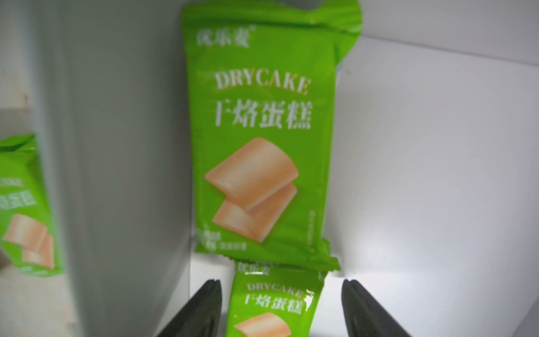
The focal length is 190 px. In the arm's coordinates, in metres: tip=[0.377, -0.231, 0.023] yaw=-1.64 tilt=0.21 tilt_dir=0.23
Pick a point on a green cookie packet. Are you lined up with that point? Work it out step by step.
Green cookie packet: pixel (275, 304)
Spot straight below the gripper: (273, 281)
Error right in the image ≈ 0.002 m
Error up in the image ≈ -0.002 m
Image right, in the arm's axes = (cos(yaw), sin(yaw)) = (cos(-1.64), sin(-1.64)) = (-0.069, -0.998)
Image up, in the arm's axes = (-sin(yaw), cos(yaw)) = (0.998, -0.069)
Move = error right × image right + error up × image up = 0.002 × (-0.069, -0.998) + (-0.002) × (0.998, -0.069) = (-0.002, -0.002) m
Target = tip + move = (0.377, -0.231) + (-0.002, -0.002) = (0.375, -0.233) m
Length of the move = √((-0.002)² + (-0.002)²) = 0.003 m
Lined up (within 0.02 m)? 0.003 < 0.02, so yes
